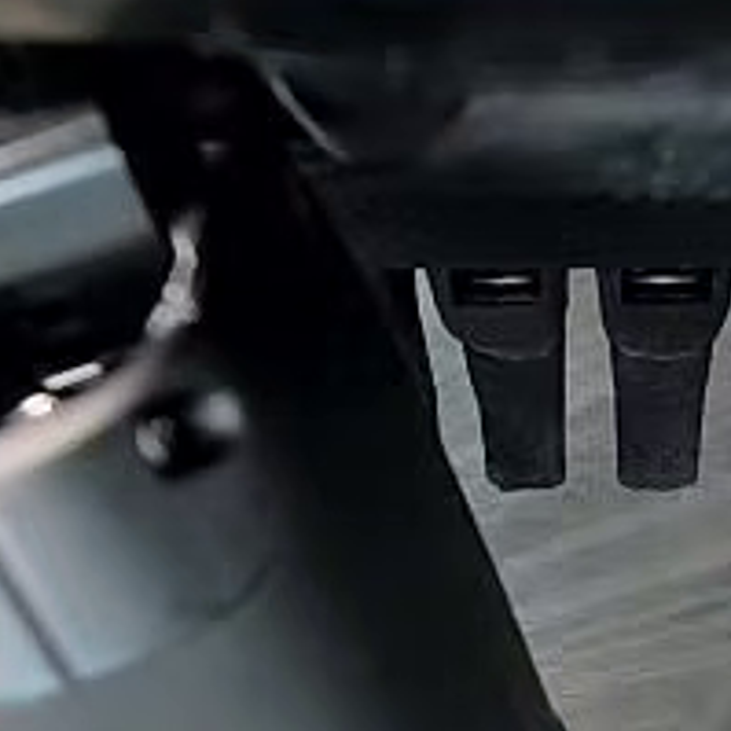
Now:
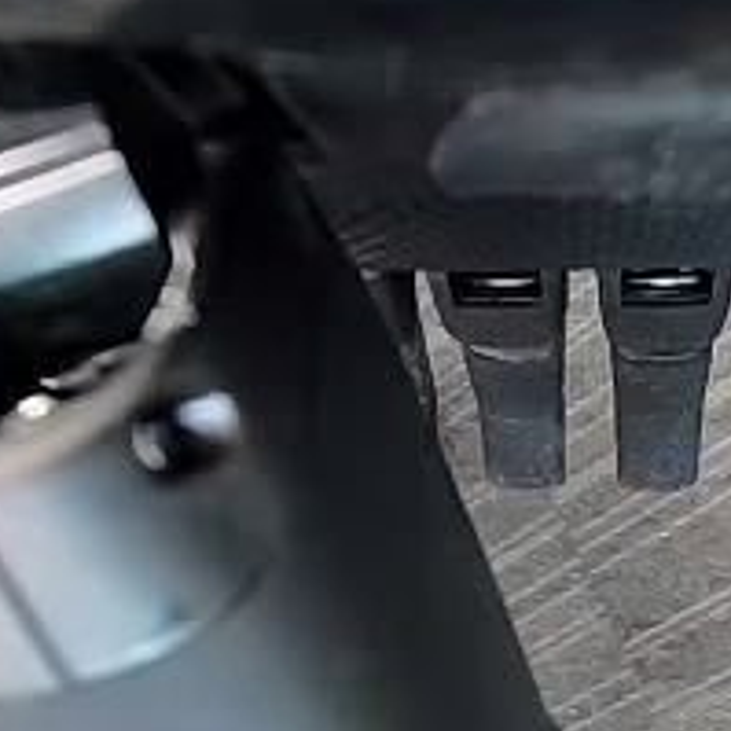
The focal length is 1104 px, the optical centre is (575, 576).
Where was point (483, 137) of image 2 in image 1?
on the gripper
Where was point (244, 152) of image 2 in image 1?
on the gripper
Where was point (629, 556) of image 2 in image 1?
out of view
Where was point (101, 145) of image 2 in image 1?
on the gripper
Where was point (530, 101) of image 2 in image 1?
on the gripper
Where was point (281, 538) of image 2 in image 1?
on the gripper
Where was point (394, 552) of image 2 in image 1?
on the gripper
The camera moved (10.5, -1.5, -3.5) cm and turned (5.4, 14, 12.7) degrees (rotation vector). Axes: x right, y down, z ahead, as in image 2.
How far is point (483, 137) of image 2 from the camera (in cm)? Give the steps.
Match in image 1: it moves with the camera, so can't triangulate
Estimated depth ≈ 6.2 cm
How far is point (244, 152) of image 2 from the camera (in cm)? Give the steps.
Match in image 1: it moves with the camera, so can't triangulate
Estimated depth ≈ 6.0 cm
